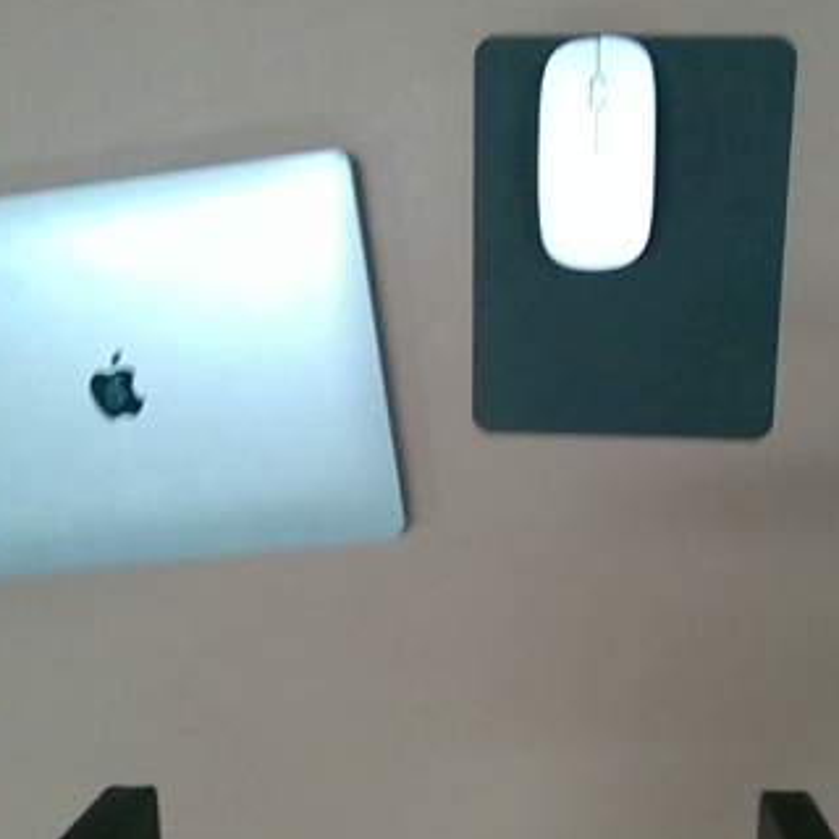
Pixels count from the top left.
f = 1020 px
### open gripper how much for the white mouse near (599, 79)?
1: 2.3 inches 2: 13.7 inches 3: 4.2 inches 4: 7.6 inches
1: 2.3 inches

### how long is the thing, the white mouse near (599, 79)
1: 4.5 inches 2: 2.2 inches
1: 4.5 inches

